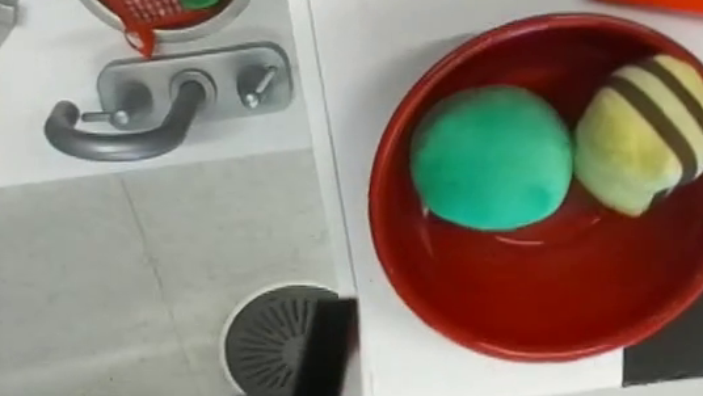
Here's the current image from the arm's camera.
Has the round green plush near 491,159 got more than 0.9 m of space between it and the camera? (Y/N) N
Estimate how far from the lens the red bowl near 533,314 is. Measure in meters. 0.432 m
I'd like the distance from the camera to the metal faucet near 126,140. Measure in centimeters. 68.8 cm
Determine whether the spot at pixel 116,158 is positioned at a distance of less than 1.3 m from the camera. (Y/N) Y
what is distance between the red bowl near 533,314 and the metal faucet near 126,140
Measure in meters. 0.360 m
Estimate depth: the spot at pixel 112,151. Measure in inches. 27.0 in
